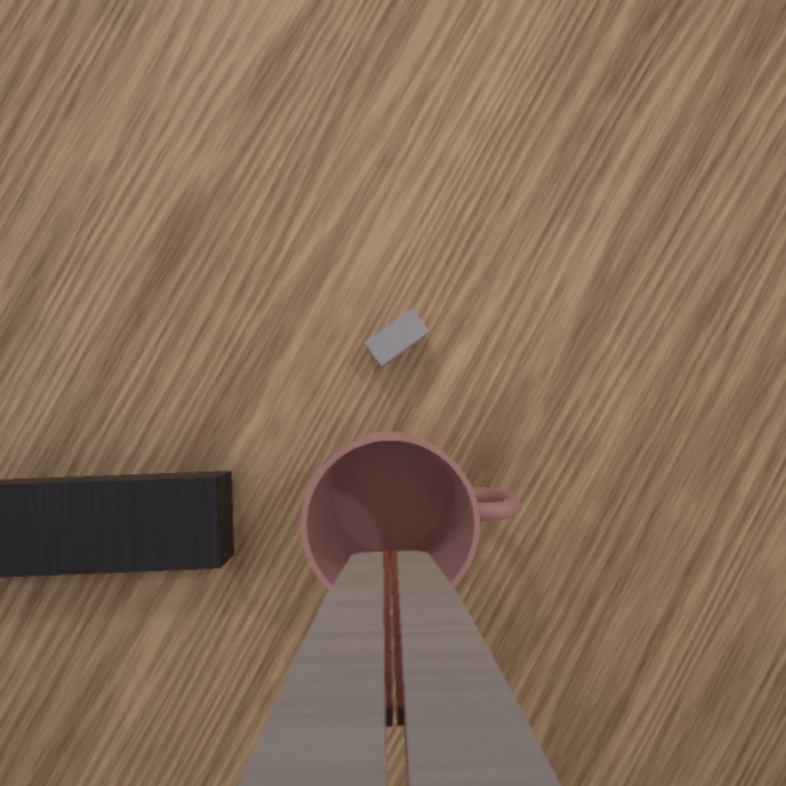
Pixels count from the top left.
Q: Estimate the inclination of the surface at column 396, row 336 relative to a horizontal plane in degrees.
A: 0
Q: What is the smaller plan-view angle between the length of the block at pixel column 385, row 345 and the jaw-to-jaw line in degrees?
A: 35
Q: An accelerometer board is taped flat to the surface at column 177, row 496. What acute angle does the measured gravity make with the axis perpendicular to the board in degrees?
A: 0
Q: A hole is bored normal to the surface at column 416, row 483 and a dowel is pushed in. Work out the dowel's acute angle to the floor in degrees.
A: 90
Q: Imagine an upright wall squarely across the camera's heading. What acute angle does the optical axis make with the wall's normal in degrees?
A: 89
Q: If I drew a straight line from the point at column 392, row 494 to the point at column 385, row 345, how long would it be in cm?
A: 10
